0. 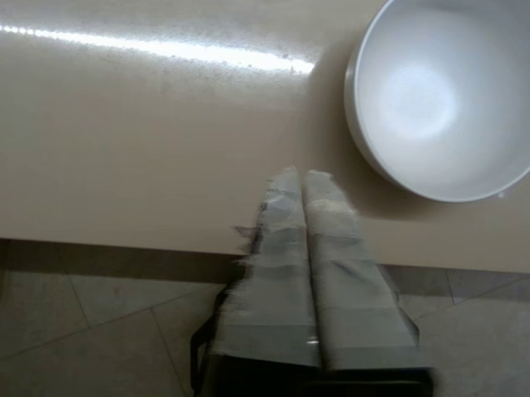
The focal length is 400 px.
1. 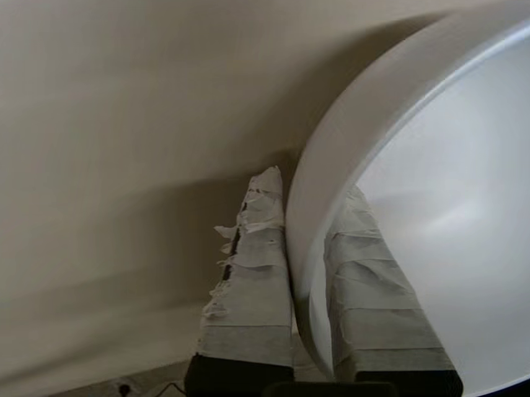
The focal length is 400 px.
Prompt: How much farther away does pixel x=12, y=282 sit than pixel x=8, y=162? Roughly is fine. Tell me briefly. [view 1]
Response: Roughly 22 millimetres farther from the camera.

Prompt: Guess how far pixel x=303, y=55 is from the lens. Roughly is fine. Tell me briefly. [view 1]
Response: About 130 millimetres from the camera.

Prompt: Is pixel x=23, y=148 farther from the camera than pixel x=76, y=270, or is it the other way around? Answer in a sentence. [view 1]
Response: Pixel x=76, y=270 is the more distant one.

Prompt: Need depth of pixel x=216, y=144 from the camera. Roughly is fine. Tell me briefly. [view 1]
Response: 140 millimetres, roughly.

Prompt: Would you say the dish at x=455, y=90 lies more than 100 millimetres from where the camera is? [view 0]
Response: yes

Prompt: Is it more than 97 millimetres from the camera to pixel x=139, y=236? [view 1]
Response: yes

